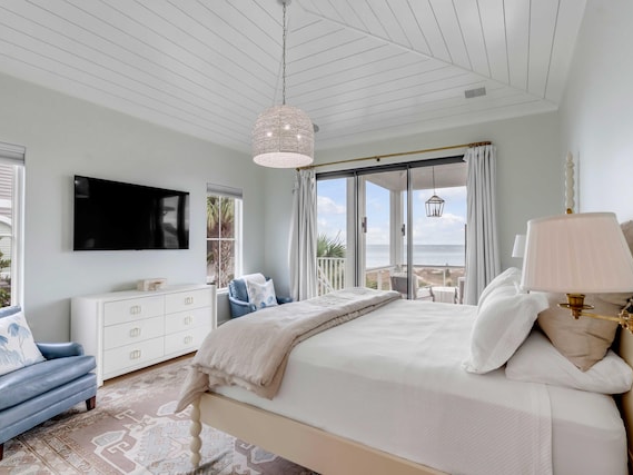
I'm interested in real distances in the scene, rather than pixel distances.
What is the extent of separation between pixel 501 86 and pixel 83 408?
4529mm

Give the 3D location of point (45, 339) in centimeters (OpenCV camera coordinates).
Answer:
(-244, 92, 313)

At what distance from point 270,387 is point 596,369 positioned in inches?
53.2

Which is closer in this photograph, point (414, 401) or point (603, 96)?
point (414, 401)

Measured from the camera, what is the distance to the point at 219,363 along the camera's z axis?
6.33 ft

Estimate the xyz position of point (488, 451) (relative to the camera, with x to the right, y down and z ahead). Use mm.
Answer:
(635, 787, 1273)

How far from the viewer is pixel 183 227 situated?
4266mm

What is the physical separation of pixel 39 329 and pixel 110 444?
153 cm

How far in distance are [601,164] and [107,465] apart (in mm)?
3221

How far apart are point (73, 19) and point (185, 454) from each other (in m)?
3.01

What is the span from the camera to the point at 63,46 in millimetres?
2654

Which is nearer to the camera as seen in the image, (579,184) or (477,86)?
(579,184)

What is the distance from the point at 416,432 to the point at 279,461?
1.08 metres

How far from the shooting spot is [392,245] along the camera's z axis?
480 cm

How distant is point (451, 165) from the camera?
435 centimetres

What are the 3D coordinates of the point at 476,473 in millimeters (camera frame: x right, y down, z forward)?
(601, 885, 1298)

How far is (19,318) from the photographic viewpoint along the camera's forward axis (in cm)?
260

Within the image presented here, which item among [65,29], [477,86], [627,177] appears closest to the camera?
[627,177]

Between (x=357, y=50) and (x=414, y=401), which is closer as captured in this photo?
(x=414, y=401)

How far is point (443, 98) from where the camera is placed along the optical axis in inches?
140

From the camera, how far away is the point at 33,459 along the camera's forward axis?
6.79 ft

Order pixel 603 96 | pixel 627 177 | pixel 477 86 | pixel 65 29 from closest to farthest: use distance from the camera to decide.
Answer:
pixel 627 177 → pixel 603 96 → pixel 65 29 → pixel 477 86

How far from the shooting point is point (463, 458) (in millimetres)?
1320
